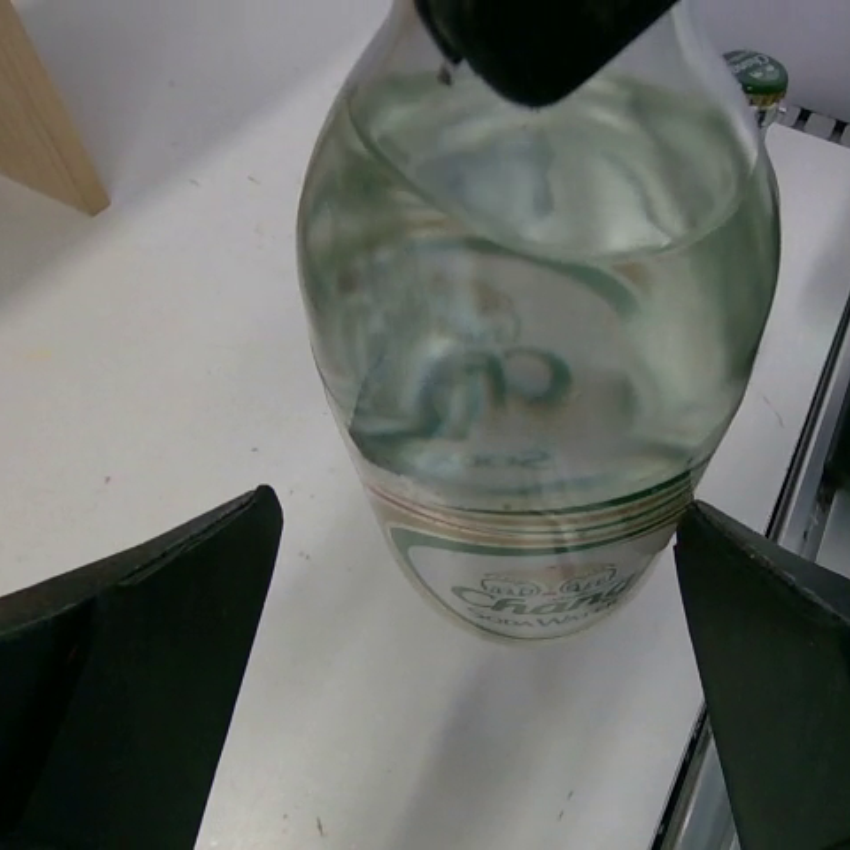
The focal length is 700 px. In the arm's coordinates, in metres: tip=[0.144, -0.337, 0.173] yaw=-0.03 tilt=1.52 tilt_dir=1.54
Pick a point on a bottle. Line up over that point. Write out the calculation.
Bottle: pixel (491, 406)
Where the gripper would land: (461, 710)
Offset right in the picture ≈ 0.001 m
Offset up in the picture ≈ -0.019 m, ignoring height (the point only appears above the landing spot because of the viewpoint)
Picture right, in the arm's axes = (cos(yaw), sin(yaw)) = (cos(-0.03), sin(-0.03)) = (1.000, -0.030)
Picture up, in the arm's axes = (-sin(yaw), cos(yaw)) = (0.030, 1.000)
Move = offset right * picture right + offset up * picture up = 0.001 * (1.000, -0.030) + (-0.019) * (0.030, 1.000) = (0.000, -0.019) m
New position = tip + move = (0.144, -0.337) + (0.000, -0.019) = (0.144, -0.356) m
Length of the move = sqrt(0.000^2 + (-0.019)^2) = 0.019 m
Lined up already (within 0.02 m)? 0.019 < 0.02, so yes
